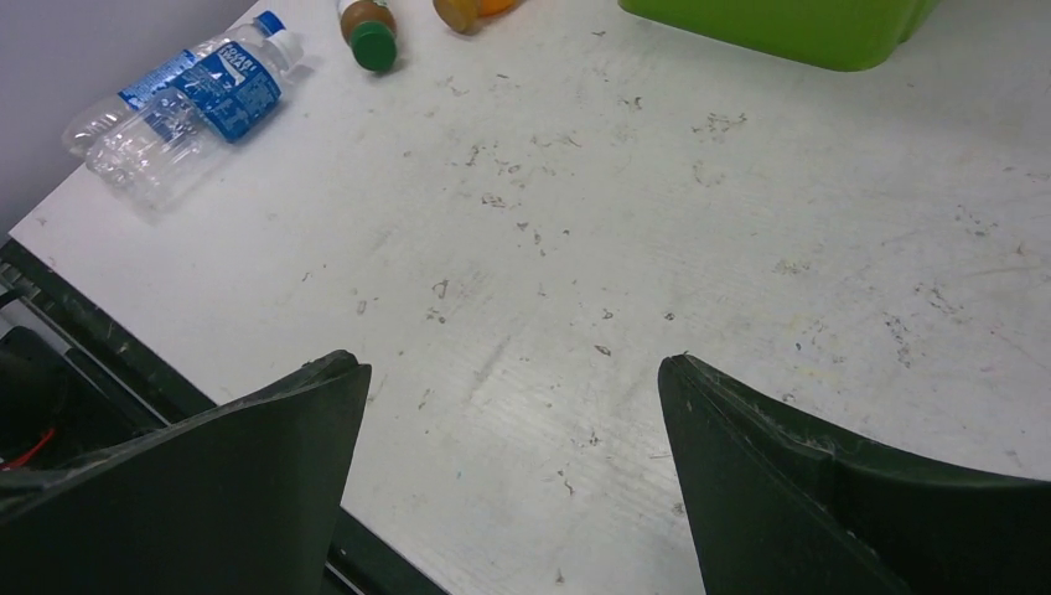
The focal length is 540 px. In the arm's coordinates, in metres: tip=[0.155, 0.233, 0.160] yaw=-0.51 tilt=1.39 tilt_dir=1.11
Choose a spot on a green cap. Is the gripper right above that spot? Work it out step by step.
Green cap: pixel (373, 48)
Spot straight below the gripper: (590, 477)
Offset right in the picture ≈ -0.172 m
Offset up in the picture ≈ 0.378 m
Picture right, in the arm's axes = (cos(yaw), sin(yaw)) = (cos(-0.51), sin(-0.51)) = (0.873, -0.488)
Picture up, in the arm's axes = (-sin(yaw), cos(yaw)) = (0.488, 0.873)
Move = offset right * picture right + offset up * picture up = -0.172 * (0.873, -0.488) + 0.378 * (0.488, 0.873) = (0.034, 0.414) m
New position = tip + move = (0.155, 0.233) + (0.034, 0.414) = (0.189, 0.647) m
Distance to move = sqrt(0.034^2 + 0.414^2) = 0.415 m
Lined up (within 0.02 m)? 0.415 >= 0.02, so no
